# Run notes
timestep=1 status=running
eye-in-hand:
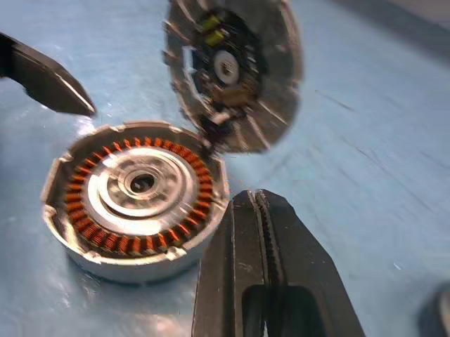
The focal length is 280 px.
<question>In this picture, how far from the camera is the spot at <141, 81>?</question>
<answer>about 10.3 inches</answer>
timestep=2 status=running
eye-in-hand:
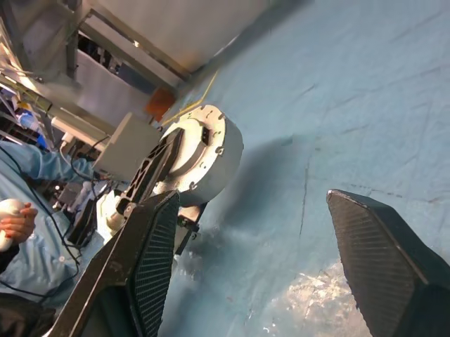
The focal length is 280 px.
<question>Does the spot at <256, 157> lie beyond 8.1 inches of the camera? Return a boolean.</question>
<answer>true</answer>
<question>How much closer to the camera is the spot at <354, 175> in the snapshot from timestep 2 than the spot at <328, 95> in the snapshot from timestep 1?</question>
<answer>3.9 inches</answer>
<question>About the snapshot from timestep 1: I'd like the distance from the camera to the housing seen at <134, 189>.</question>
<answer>about 5.9 inches</answer>
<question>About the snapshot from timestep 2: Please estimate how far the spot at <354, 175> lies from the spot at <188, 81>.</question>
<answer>about 29.1 inches</answer>
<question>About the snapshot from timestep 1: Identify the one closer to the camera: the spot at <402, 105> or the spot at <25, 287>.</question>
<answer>the spot at <25, 287></answer>
